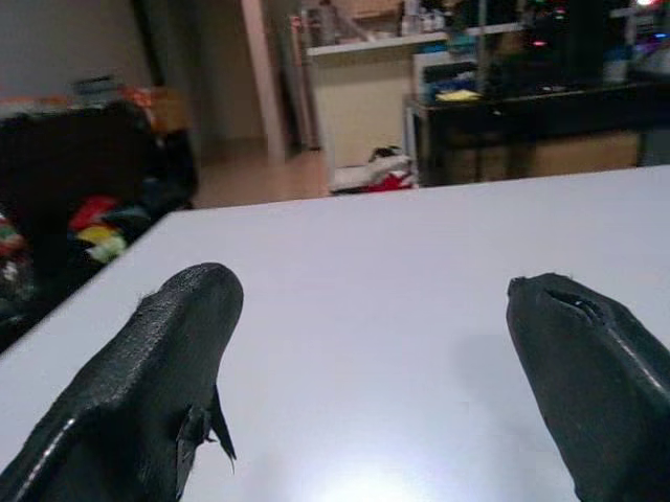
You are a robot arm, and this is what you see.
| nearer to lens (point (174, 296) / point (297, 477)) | point (174, 296) |
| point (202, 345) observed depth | 78 mm |
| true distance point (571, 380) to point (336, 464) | 186 mm |
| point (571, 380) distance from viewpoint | 77 mm |
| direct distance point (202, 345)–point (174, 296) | 11 mm |
